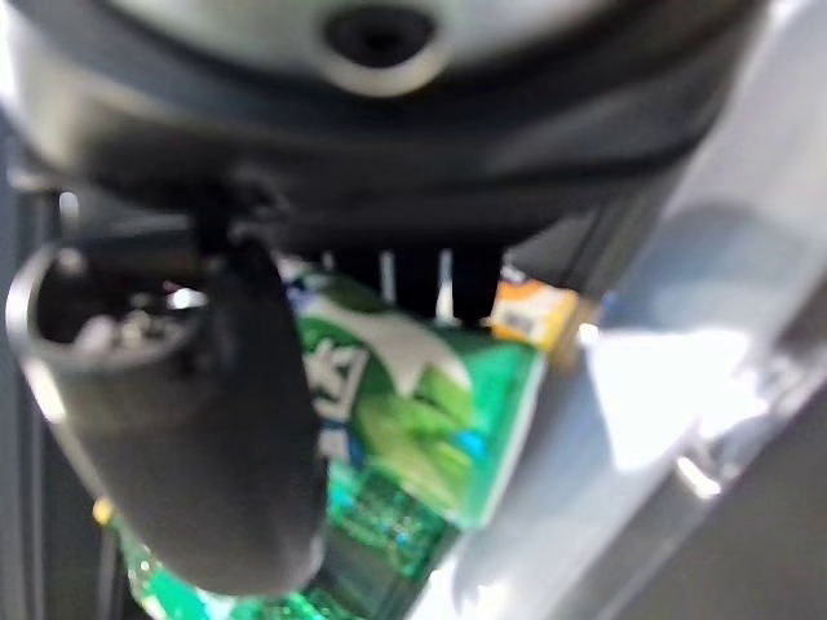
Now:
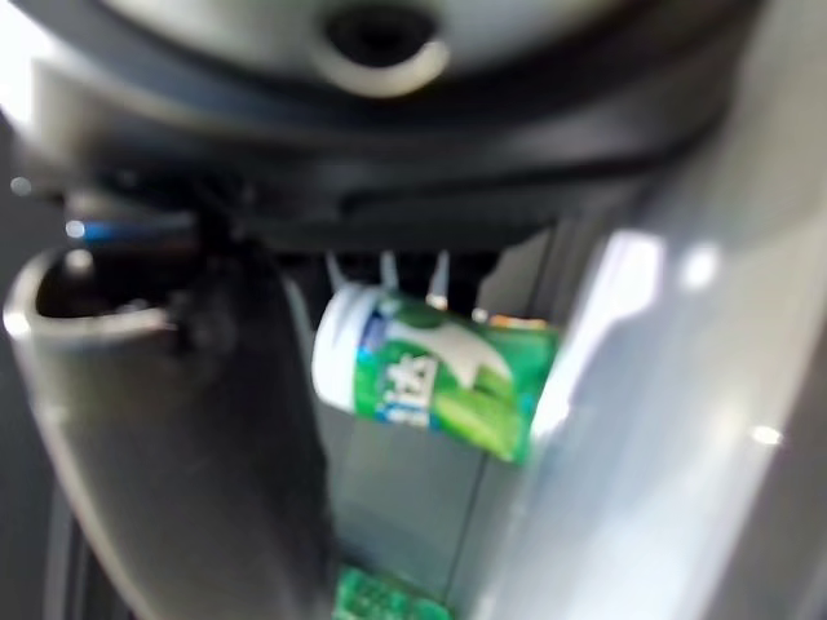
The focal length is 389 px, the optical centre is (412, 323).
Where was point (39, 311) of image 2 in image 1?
on the gripper
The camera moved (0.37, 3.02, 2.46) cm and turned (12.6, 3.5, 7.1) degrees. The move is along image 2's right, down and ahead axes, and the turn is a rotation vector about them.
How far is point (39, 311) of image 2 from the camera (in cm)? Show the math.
Same point in image 1: it moves with the camera, so can't triangulate
Estimated depth ≈ 5.4 cm
